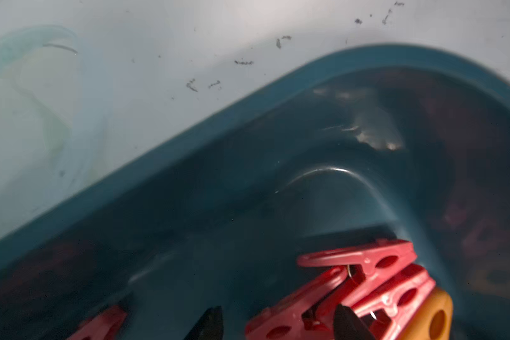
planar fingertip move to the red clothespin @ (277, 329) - Left by 0.1 cm, down by 1.7 cm.
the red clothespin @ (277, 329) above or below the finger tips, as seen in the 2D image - Below.
